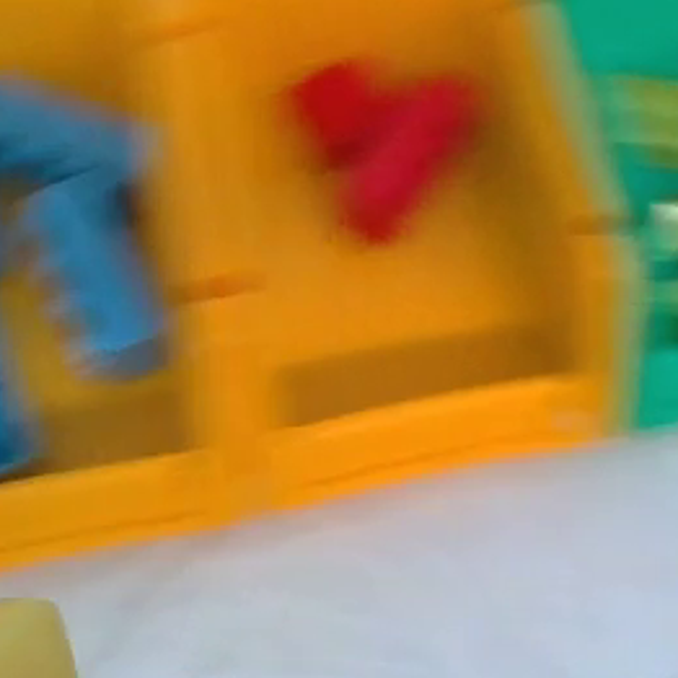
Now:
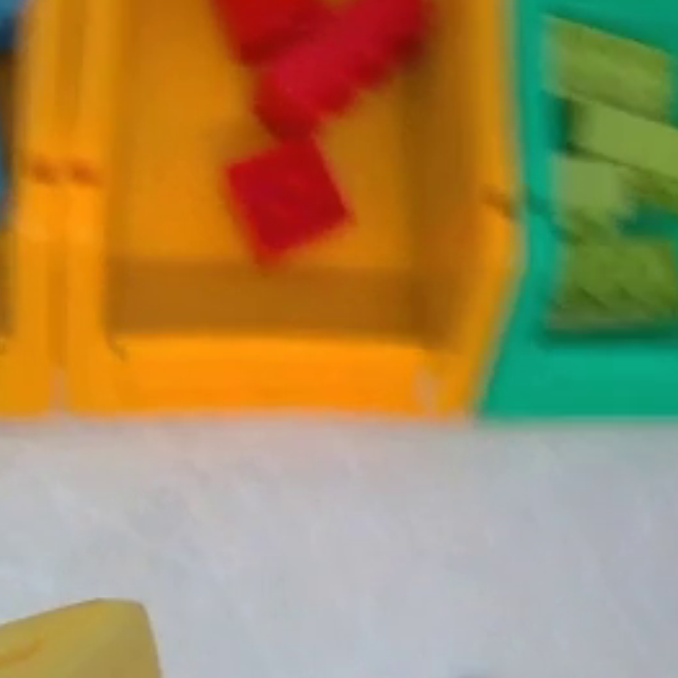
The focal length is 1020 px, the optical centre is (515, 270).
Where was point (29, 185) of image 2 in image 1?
[200, 305]
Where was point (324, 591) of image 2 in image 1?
[527, 630]
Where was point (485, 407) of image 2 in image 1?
[636, 419]
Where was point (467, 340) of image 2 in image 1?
[602, 360]
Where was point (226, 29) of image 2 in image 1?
[311, 148]
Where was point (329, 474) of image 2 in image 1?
[504, 522]
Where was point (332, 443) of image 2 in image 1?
[498, 493]
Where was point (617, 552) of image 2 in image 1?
out of view
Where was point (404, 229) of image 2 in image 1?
[512, 284]
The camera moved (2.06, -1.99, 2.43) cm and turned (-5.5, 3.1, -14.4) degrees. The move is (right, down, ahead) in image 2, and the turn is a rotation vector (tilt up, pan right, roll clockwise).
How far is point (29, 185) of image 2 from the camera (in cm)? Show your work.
Same point in image 1: (200, 305)
Lens distortion: small
Without the rotation = (200, 305) rotated by (5.5, -3.1, 14.4) degrees = (151, 119)
Parallax in x = 151 - 29 = 122 px
Pixels from centre = 151 - 515 = -364 px
Depth = (focal length * move right - pixels from centre * move ahead) / parallax = (1020 * 2.06 - (-364) * 2.43) / 122 = (2101.2 - (-884.52)) / 122 = 2985.72 / 122 = 24.5 cm
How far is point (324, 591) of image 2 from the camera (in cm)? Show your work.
Same point in image 1: (527, 630)
Lens distortion: small
Without the rotation = (527, 630) rotated by (5.5, -3.1, 14.4) degrees = (397, 510)
Parallax in y = 510 - 591 = -81 px
Pixels from centre = 510 - 270 = 240 px
Depth = (focal length * move down - pixels from centre * move ahead) / parallax = (1020 * (-1.99) - 240 * 2.43) / (-81) = (-2029.8 - 583.2) / (-81) = -2613 / (-81) = 32.3 cm
